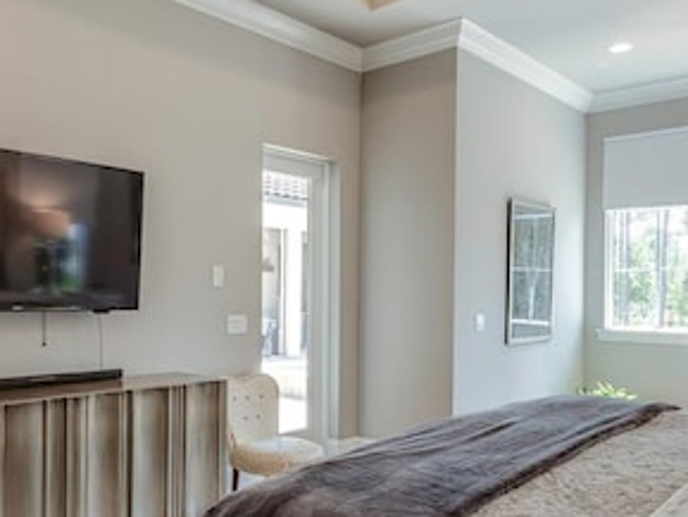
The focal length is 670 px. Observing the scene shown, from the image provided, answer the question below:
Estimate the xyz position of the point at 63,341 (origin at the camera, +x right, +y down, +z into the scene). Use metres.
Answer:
(-1.43, 0.44, 3.45)

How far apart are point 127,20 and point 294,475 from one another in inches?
119

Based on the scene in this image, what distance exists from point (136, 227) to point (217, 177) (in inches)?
29.4

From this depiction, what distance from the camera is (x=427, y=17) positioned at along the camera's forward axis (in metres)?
4.55

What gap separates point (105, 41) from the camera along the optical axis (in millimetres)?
3714

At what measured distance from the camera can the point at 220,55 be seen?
4.26 metres

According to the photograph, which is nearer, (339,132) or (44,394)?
(44,394)

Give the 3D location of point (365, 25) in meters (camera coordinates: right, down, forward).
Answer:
(0.15, -1.56, 4.68)

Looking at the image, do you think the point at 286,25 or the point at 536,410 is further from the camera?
the point at 286,25

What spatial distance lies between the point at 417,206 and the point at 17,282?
8.62 ft

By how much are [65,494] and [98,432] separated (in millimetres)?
296

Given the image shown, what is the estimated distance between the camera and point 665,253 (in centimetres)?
574

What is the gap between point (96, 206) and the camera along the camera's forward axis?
3457 mm

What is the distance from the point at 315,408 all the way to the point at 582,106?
3.65m

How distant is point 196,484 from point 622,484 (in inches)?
93.0

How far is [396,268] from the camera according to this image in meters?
4.84

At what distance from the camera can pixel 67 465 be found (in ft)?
9.67

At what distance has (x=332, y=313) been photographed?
4.87 m

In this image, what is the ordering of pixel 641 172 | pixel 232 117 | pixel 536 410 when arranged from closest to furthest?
pixel 536 410 < pixel 232 117 < pixel 641 172

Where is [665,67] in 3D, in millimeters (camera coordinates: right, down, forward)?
(2558, -1491, 5378)

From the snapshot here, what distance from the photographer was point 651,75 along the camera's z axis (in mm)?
5555

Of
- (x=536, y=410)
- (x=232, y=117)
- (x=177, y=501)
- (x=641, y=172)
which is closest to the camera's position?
(x=536, y=410)

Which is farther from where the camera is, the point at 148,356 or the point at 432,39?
the point at 432,39
